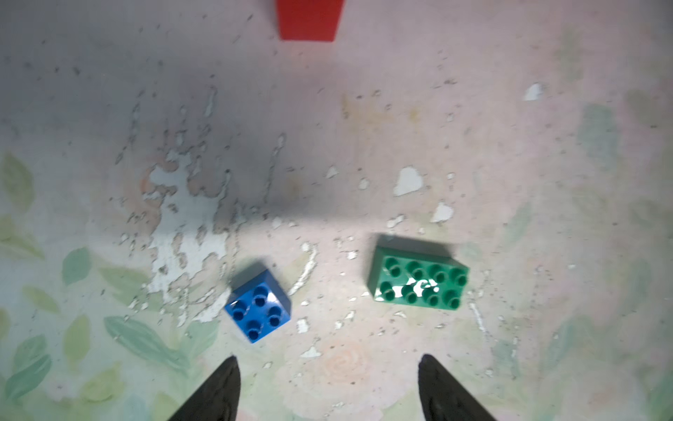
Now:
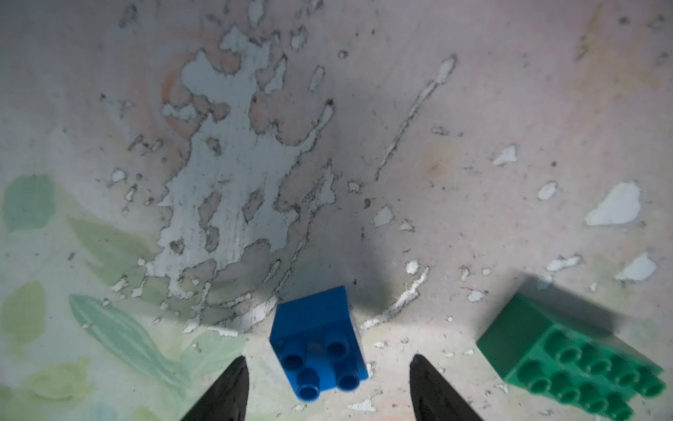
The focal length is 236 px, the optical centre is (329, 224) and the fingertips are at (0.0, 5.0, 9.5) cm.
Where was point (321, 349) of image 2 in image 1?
[252, 303]
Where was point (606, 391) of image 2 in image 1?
[439, 289]
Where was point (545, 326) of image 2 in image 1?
[384, 259]
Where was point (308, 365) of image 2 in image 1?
[249, 316]
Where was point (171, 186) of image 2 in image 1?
[154, 236]
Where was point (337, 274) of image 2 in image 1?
[261, 263]
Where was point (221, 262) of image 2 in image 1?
[191, 273]
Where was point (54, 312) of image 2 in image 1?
[95, 332]
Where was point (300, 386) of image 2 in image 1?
[248, 331]
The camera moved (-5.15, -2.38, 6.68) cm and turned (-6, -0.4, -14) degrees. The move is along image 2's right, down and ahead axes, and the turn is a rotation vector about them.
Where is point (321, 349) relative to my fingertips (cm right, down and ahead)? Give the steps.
In image 1: (252, 303)
Lens distortion: small
Corrected for the turn = (252, 303) rotated by (6, 0.4, 14) degrees = (242, 256)
Disparity in y = 256 − 349 = -93 px
Pixels from centre = 256 − 224 = 32 px
Depth = (focal length × move down − pixels from centre × move ahead) / disparity = (236 × (-2.38) − 32 × 6.68) / (-93) = (-561.68 − 213.76) / (-93) = -775.44 / (-93) = 8.3 cm
Right of the camera ≈ -0.3 cm
Down from the camera ≈ 4.1 cm
From the fingertips = (right, down, depth) − fingertips = (-0.3, 4.1, 8.3) − (0.0, 5.0, 9.5) = (-0.3, -0.9, -1.2) cm
Between the fingers? maybe
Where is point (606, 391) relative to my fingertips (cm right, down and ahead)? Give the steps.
In image 1: (439, 289)
Lens distortion: small
Corrected for the turn = (439, 289) rotated by (6, 0.4, 14) degrees = (422, 287)
Disparity in x = 422 − 606 = -184 px
Pixels from centre = 422 − 329 = 93 px
Depth = (focal length × move right − pixels from centre × move ahead) / disparity = (236 × (-5.15) − 93 × 6.68) / (-184) = (-1215.4 − 621.24) / (-184) = -1836.64 / (-184) = 10.0 cm
Right of the camera ≈ 11.9 cm
Down from the camera ≈ 6.6 cm
From the fingertips = (right, down, depth) − fingertips = (11.9, 6.6, 10.0) − (0.0, 5.0, 9.5) = (11.9, 1.6, 0.5) cm
Between the fingers? no
